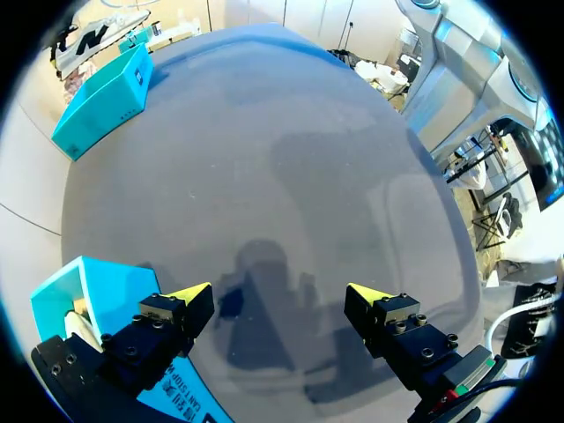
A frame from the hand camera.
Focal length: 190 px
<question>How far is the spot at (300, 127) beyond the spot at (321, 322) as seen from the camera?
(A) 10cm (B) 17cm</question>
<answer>(A) 10cm</answer>
